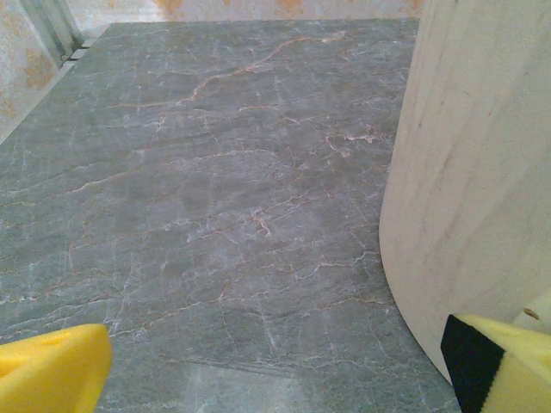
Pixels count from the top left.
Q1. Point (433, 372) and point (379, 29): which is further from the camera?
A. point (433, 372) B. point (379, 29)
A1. B

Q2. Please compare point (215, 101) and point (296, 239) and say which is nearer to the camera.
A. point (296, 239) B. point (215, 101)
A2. A

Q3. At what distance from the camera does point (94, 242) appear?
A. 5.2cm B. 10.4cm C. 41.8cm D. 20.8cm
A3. D

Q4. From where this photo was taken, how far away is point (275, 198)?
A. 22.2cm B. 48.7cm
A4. A

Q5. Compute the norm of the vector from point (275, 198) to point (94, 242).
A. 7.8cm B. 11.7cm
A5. B

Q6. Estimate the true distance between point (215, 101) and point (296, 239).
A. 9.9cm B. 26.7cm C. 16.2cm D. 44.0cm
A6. C

